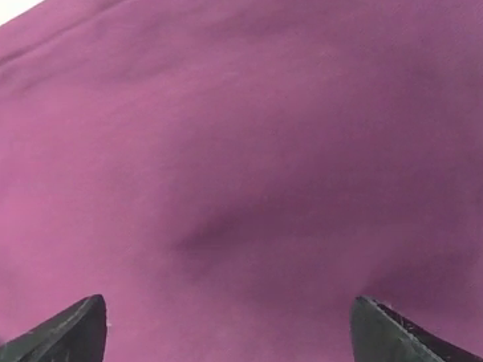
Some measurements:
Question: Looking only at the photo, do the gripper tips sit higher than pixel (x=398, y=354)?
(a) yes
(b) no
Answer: (a) yes

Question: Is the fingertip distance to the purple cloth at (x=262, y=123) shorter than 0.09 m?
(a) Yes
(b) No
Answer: (a) Yes

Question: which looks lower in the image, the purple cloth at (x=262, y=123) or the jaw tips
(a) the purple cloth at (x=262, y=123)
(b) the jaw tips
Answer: (b) the jaw tips

